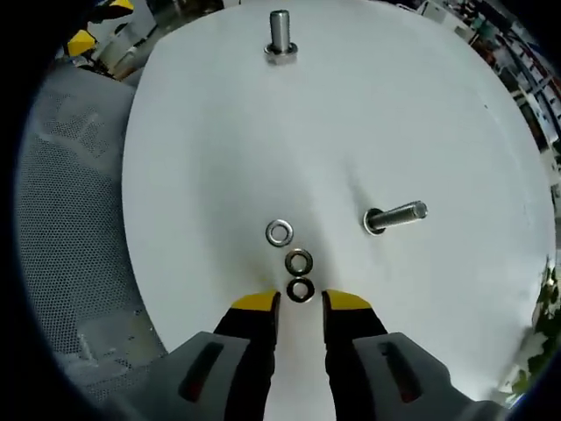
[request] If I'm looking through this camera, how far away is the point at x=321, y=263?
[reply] 12.6 cm
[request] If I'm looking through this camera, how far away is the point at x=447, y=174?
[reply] 13.6 cm
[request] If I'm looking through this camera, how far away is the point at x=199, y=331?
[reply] 11.7 cm
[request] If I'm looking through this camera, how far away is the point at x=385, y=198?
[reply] 13.3 cm
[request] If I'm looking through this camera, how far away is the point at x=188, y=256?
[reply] 12.8 cm
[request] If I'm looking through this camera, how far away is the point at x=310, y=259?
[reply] 12.6 cm
